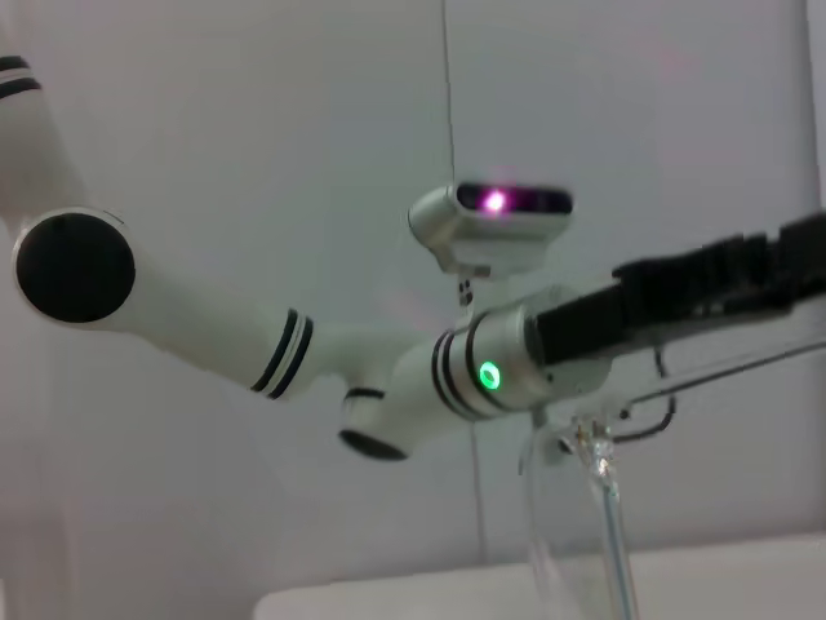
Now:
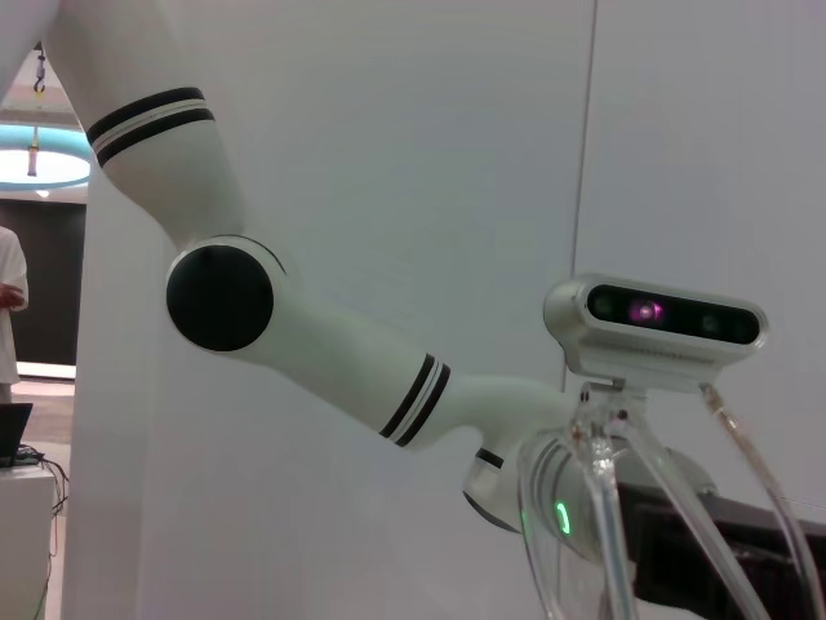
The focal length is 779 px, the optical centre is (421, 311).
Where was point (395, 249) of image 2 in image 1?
[277, 203]
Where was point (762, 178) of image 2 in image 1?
[620, 88]
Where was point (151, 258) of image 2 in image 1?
hidden
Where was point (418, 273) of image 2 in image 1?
[304, 223]
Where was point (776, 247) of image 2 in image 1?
[641, 153]
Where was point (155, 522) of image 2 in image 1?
[70, 515]
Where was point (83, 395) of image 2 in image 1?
out of view
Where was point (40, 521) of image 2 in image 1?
out of view
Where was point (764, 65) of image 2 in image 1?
out of view
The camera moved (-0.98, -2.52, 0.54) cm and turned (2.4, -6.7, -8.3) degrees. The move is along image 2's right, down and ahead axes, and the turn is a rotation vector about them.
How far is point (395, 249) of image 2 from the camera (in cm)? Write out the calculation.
Match in image 1: (277, 203)
Lens distortion: small
Without the rotation = (277, 203) rotated by (-2.4, 6.7, 8.3) degrees = (384, 224)
Shift in y = 224 - 249 = -25 px
Pixels from centre = 224 - 311 = -87 px
Depth = (focal length * move down - pixels from centre * move ahead) / shift = (779 * (-2.52) - (-87) * 0.54) / (-25) = (-1963.08 - (-46.98)) / (-25) = -1916.1 / (-25) = 76.6 cm
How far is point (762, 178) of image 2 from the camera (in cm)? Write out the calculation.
Match in image 1: (620, 88)
Lens distortion: small
Without the rotation = (620, 88) rotated by (-2.4, 6.7, 8.3) degrees = (747, 153)
Shift in y = 153 - 178 = -25 px
Pixels from centre = 153 - 311 = -158 px
Depth = (focal length * move down - pixels from centre * move ahead) / shift = (779 * (-2.52) - (-158) * 0.54) / (-25) = (-1963.08 - (-85.32)) / (-25) = -1877.76 / (-25) = 75.1 cm
